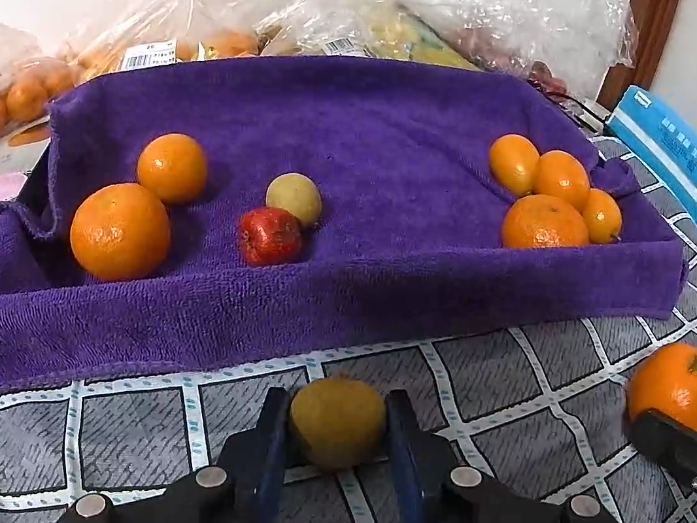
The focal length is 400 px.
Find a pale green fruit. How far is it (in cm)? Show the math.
Position in the image: (293, 198)
Opposite edges: (271, 182), (321, 211)
Span in pixels = √((321 - 271)² + (211 - 182)²) = 58 px
True span ≈ 2.5 cm
Depth = focal length · true span / span in pixels = 400 · 2.5 / 58 = 17.2 cm
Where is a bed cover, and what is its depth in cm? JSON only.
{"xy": [507, 388], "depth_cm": 13.9}
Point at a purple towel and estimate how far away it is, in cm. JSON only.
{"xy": [277, 303], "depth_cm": 11.7}
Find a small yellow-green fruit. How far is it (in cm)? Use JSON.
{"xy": [336, 421], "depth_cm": 10.4}
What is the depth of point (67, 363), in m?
0.112
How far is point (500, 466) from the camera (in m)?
0.118
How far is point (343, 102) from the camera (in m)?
0.258
